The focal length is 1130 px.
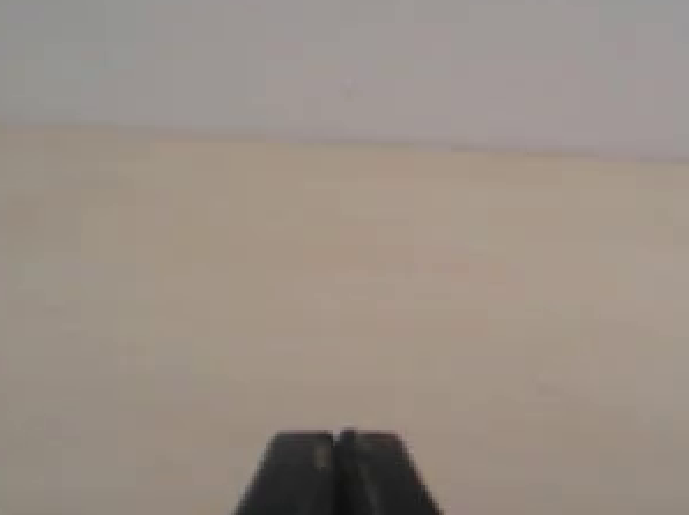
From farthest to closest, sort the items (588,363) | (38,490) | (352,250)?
(352,250) → (588,363) → (38,490)

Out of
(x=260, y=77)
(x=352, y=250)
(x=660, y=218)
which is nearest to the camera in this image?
(x=352, y=250)

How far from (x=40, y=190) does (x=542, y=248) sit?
0.274 meters

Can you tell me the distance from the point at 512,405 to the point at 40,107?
36.9cm

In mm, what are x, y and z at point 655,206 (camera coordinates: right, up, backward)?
(175, 29, -641)

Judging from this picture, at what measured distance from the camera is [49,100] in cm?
68.8

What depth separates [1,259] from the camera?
1.823 feet

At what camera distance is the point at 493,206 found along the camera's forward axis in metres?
0.633

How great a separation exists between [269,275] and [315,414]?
0.112 meters

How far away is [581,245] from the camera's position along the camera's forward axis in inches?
23.47

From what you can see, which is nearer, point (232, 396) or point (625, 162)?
point (232, 396)

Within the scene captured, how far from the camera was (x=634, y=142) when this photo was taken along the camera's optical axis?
2.274ft

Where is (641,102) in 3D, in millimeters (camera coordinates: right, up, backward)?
(177, 93, -679)

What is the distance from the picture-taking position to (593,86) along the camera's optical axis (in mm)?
674

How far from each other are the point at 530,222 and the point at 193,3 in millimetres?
230

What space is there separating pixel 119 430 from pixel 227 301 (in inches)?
4.06

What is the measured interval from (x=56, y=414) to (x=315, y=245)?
6.94 inches

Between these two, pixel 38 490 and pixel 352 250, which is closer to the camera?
pixel 38 490

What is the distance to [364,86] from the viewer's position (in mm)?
677

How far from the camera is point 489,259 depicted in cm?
57.7

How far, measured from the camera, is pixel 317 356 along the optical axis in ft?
1.625

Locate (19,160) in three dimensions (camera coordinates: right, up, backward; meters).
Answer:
(-0.188, 0.056, -0.656)
